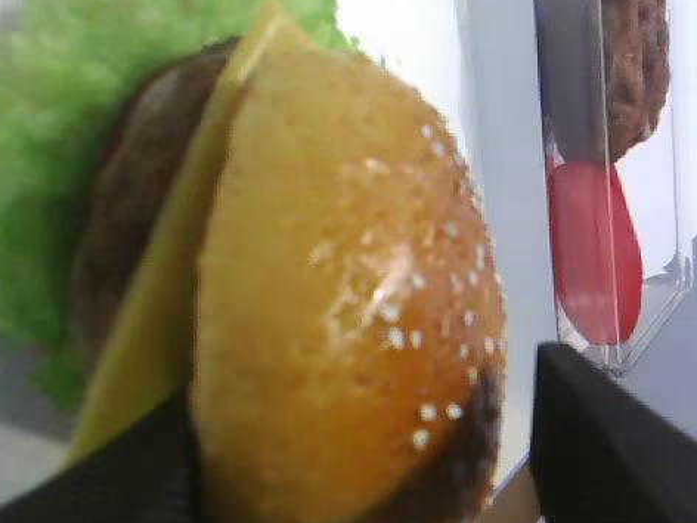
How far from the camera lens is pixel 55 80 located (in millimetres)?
124

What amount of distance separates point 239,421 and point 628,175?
29.5cm

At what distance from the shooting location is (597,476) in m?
0.090

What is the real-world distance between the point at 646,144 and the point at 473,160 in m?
0.114

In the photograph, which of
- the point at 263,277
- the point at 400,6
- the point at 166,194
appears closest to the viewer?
the point at 263,277

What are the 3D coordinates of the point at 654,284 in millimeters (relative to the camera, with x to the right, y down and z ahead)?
(163, 12, 378)

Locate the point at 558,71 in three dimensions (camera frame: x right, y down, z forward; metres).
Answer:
(0.080, -0.073, 0.273)

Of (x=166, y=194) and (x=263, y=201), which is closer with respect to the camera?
(x=263, y=201)

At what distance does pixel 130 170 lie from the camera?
11.5 centimetres

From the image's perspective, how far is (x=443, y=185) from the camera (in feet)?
0.344

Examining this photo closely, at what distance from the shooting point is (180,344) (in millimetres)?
105

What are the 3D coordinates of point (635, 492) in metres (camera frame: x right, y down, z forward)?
(0.031, 0.025, 0.076)

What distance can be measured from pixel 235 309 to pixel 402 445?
0.087 feet

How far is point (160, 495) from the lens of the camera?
0.075 meters

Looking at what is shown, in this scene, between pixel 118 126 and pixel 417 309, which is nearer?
pixel 417 309

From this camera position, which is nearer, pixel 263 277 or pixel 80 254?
pixel 263 277

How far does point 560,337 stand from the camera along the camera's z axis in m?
0.306

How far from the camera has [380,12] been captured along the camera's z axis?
234 mm

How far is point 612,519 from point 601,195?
20.9 centimetres

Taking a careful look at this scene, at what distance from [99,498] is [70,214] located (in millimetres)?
65

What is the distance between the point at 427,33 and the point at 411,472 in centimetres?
19.9

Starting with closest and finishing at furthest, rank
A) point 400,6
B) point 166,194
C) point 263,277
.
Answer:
point 263,277
point 166,194
point 400,6

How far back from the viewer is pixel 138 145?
11.6cm
